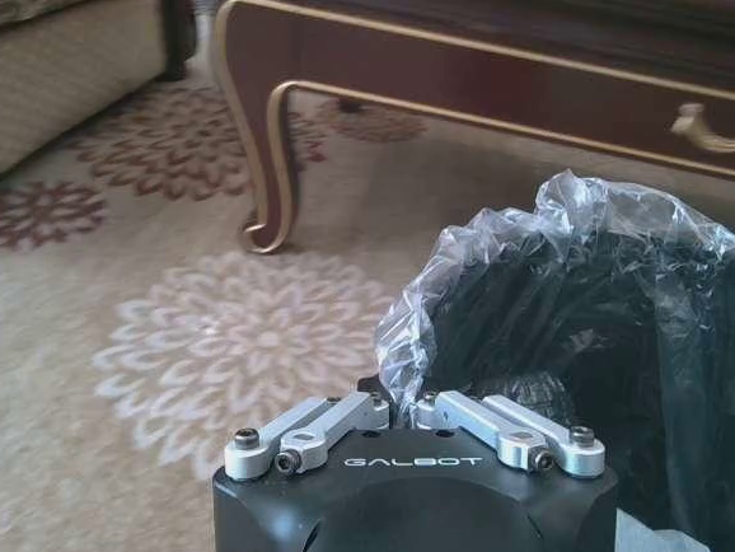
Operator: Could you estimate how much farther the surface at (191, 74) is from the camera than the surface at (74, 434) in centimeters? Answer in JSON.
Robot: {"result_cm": 87.2}
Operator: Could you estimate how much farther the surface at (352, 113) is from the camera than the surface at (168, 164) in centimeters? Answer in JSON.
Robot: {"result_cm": 33.6}
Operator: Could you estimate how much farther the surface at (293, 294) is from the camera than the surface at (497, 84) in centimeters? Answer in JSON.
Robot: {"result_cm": 18.9}
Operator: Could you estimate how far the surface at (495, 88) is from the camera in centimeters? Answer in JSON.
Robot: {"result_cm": 63.6}
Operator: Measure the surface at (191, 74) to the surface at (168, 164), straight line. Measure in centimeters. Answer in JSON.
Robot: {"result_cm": 53.3}
